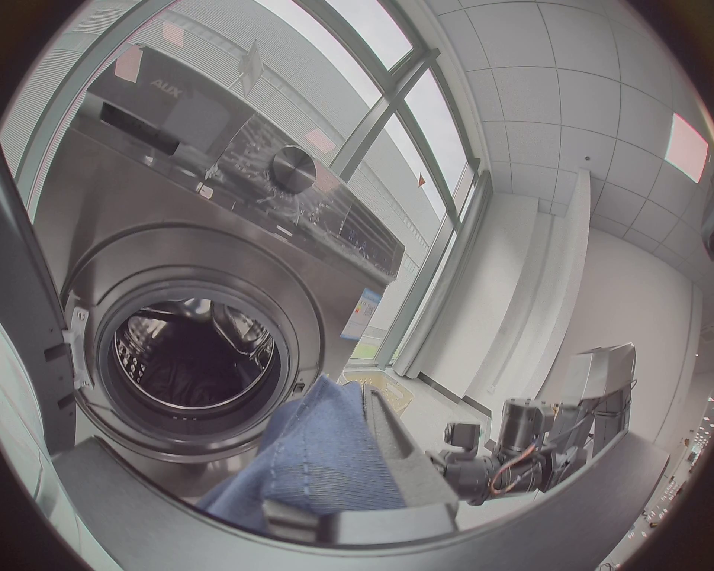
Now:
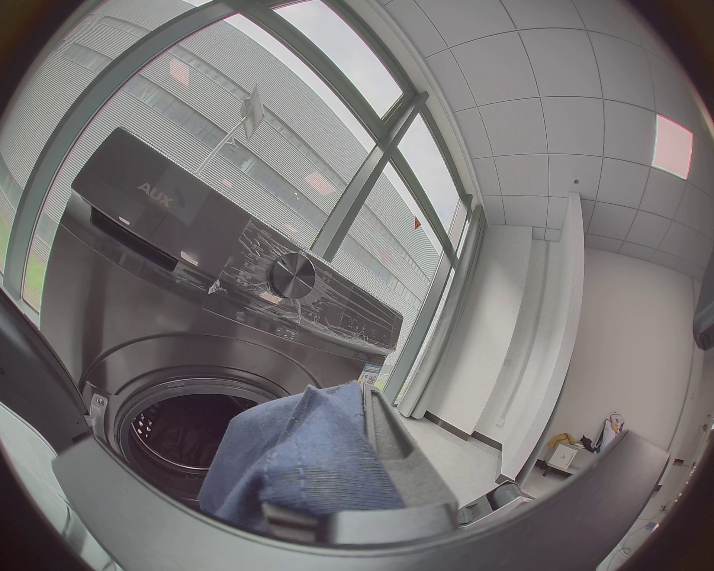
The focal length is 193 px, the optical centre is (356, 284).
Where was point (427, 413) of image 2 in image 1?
[421, 374]
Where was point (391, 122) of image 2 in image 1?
[399, 75]
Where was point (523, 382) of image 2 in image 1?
[516, 351]
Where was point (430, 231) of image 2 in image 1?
[433, 191]
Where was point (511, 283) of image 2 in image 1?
[512, 252]
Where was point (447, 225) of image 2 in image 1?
[452, 187]
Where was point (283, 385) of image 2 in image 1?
[277, 299]
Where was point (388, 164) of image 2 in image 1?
[393, 116]
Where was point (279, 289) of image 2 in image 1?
[278, 180]
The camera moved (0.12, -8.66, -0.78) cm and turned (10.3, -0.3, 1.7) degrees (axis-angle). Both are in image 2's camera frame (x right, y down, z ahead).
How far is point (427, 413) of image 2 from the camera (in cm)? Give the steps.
In image 1: (421, 374)
Lens distortion: too large to triangulate
Estimated depth ≈ 206.6 cm
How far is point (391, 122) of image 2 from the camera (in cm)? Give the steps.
In image 1: (399, 75)
Lens distortion: too large to triangulate
Estimated depth ≈ 125.6 cm
